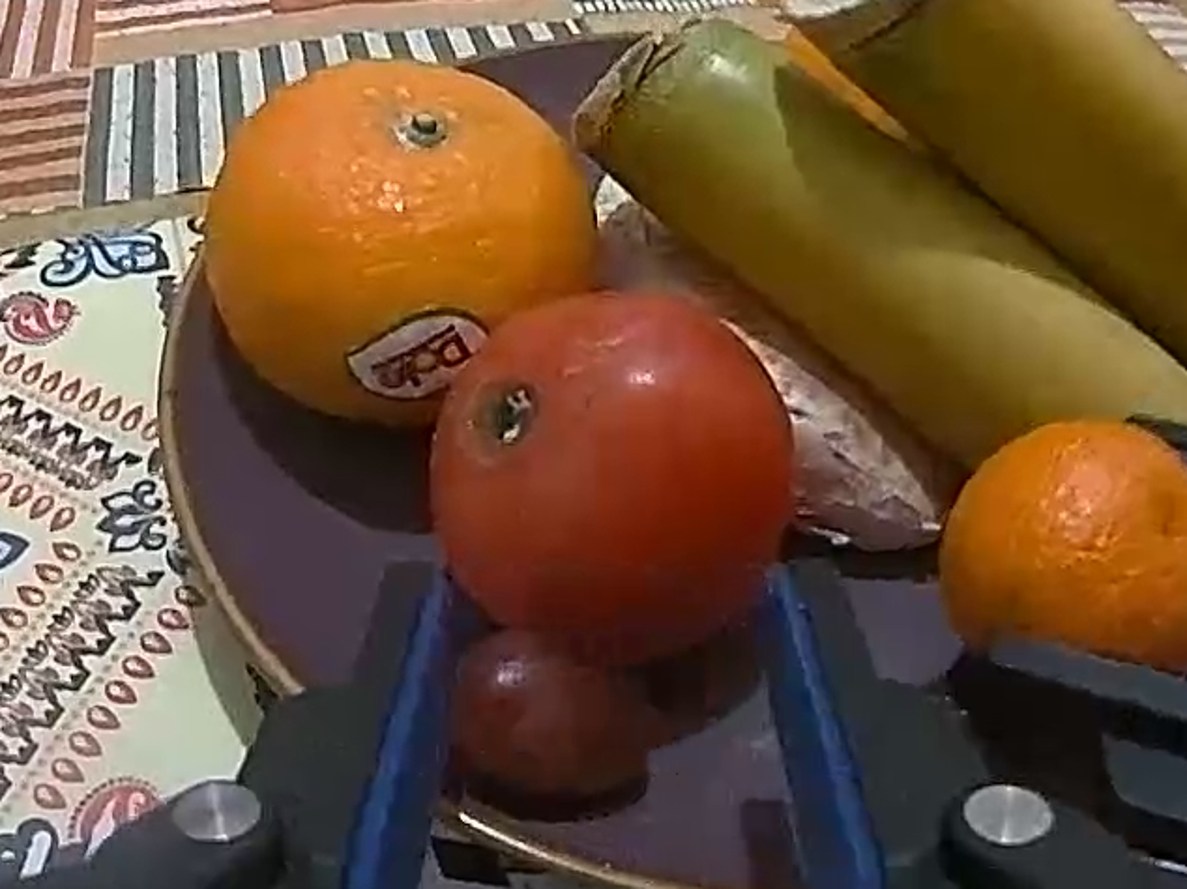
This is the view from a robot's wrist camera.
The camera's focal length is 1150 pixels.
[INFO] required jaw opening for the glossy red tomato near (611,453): 0.046 meters.
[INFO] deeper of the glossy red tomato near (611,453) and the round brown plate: The round brown plate.
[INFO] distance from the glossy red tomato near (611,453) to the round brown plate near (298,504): 0.059 meters.
